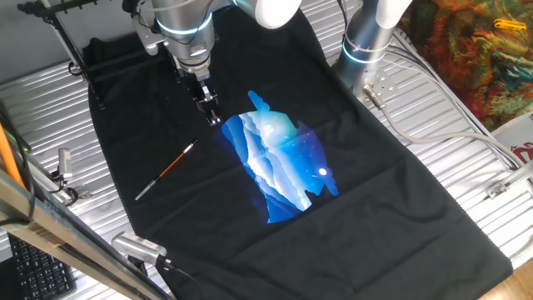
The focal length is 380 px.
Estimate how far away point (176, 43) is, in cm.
71.0
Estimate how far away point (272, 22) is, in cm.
64.5
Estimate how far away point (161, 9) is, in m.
0.64
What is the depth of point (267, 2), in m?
0.61
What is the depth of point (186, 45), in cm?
71.1
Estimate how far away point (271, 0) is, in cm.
60.9
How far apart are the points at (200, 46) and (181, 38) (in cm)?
4.0
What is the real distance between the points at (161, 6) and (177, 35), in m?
0.07
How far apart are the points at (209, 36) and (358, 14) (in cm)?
45.2
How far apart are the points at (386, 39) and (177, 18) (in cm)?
59.8
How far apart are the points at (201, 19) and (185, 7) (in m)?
0.04
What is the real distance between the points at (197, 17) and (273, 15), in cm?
13.6
